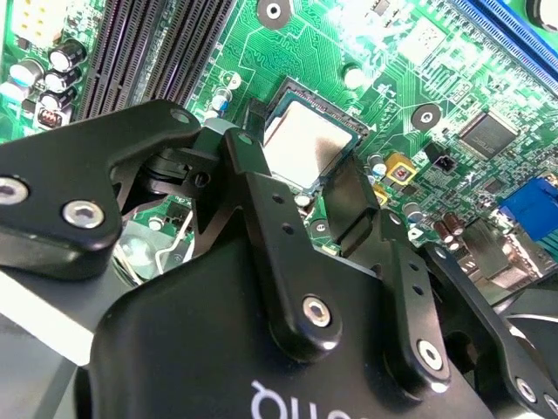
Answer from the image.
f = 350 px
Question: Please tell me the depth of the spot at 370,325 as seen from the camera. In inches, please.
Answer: About 3.2 inches

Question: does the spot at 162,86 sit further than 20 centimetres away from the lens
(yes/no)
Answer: No

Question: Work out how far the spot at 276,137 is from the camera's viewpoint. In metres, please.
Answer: About 0.147 metres

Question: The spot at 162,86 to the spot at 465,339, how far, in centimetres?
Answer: About 13.7 centimetres

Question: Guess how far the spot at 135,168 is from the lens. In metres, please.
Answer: About 0.090 metres

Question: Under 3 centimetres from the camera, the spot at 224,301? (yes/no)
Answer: No

